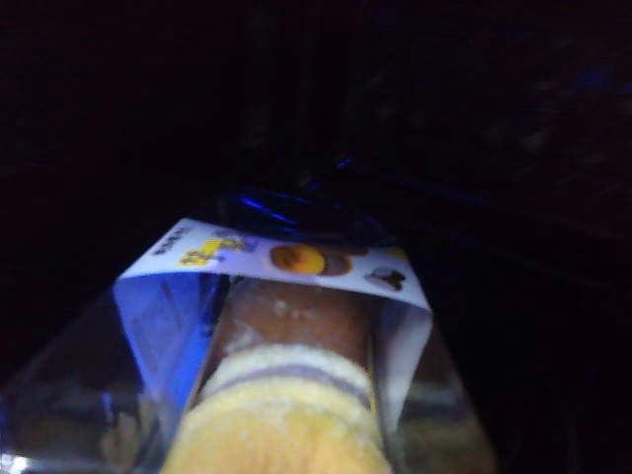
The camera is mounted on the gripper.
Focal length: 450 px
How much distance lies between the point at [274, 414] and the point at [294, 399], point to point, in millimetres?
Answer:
6 millimeters
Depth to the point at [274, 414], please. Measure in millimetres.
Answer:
78 millimeters
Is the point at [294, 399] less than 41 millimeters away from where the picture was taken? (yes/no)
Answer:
no
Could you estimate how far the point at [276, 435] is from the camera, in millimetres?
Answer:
73 millimeters
